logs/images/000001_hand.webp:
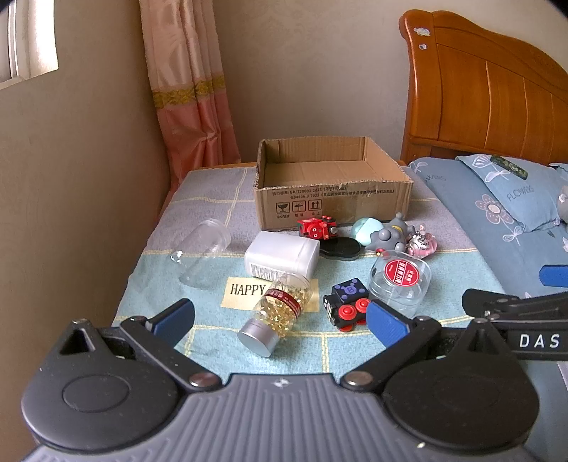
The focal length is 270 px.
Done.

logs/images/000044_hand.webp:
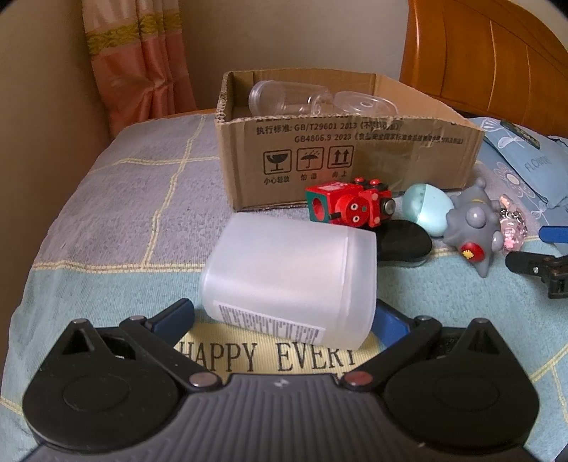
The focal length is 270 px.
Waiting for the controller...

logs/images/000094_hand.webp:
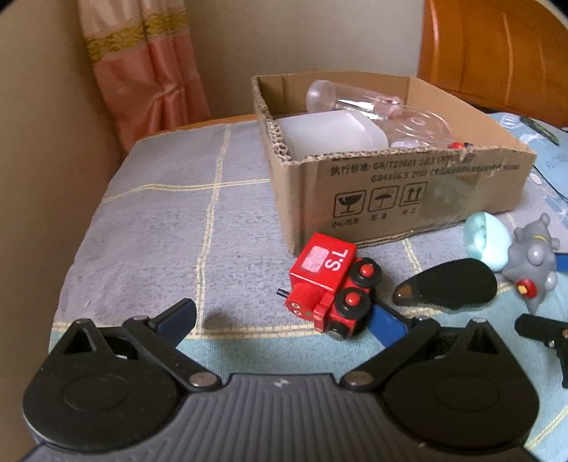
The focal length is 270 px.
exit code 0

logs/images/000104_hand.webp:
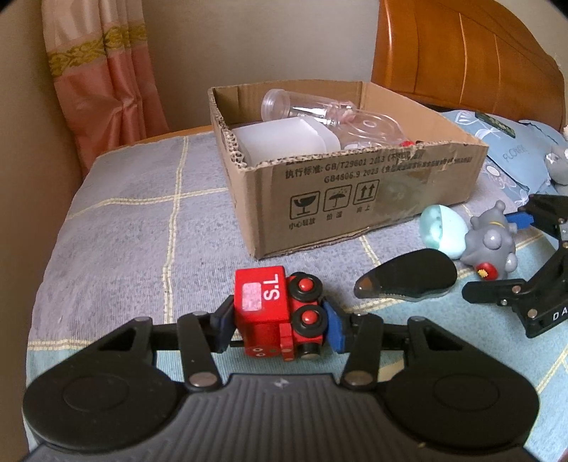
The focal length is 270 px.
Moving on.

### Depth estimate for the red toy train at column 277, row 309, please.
0.130 metres

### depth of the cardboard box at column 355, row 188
0.174 metres

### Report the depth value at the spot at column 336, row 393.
0.054 metres

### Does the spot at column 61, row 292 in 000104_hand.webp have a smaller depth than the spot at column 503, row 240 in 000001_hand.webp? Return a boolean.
true

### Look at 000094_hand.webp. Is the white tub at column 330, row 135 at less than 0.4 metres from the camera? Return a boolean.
true

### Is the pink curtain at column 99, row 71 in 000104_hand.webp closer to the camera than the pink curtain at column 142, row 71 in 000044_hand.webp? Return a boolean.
true

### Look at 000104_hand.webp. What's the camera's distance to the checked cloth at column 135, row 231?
0.208 metres

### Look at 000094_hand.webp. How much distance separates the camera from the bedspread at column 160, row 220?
0.215 metres

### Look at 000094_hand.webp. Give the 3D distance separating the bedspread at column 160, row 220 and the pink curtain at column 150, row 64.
0.430 metres

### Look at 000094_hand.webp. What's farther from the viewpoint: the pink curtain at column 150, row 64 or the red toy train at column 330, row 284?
the pink curtain

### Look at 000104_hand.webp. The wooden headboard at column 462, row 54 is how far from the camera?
0.613 metres

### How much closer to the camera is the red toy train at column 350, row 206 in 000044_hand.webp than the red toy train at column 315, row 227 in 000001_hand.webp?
0.203 metres

